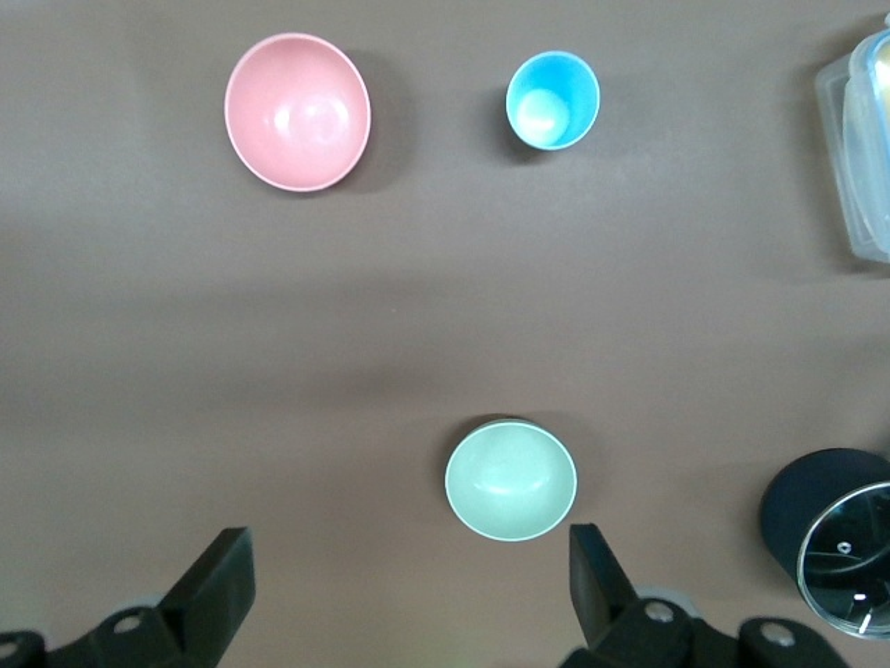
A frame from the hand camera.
[request] Now determine: the look-alike green bowl at (511,480) or the pink bowl at (299,113), which is farther from the camera?
[reply] look-alike green bowl
[request] How wide is the look-alike green bowl at (511,480), so I know how far to open the claw? Give it in millimetres.
[reply] 134
